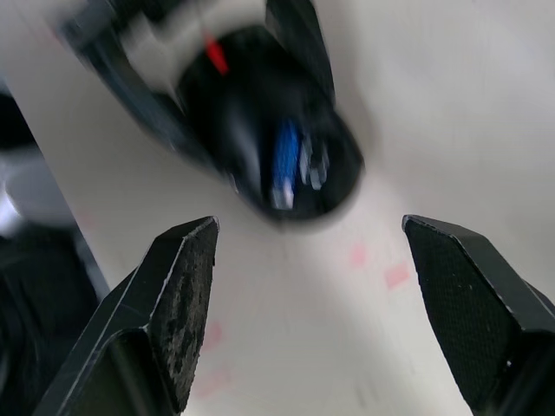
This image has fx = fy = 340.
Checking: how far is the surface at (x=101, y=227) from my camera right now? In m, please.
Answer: 0.20 metres
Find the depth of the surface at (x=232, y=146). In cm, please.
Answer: 15 centimetres
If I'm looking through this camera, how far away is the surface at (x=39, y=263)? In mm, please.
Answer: 314 millimetres
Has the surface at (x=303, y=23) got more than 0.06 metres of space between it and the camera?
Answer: yes
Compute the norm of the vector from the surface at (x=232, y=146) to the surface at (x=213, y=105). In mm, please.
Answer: 21 millimetres
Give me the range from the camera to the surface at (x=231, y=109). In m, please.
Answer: 0.15 metres
